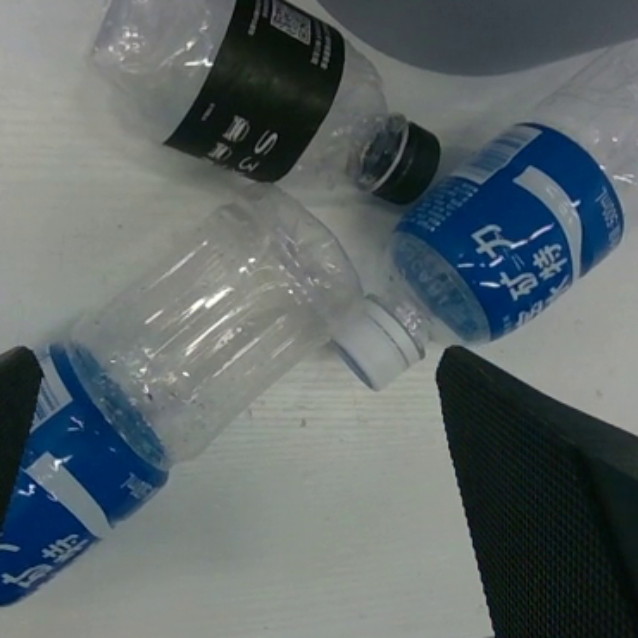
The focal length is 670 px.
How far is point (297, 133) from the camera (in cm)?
22.5
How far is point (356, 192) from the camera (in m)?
0.29
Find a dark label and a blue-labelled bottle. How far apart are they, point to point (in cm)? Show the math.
Dark label: at (257, 114), depth ≈ 21.9 cm
Blue-labelled bottle: at (494, 243), depth ≈ 23.8 cm
Gap in the image plane ≈ 9.3 cm
Depth gap = 23.8 - 21.9 = 1.9 cm
Total distance = √(gap in the image plane² + depth gap²) = √(9.3² + 1.9²) = 9.5 cm
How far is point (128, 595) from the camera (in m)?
0.28
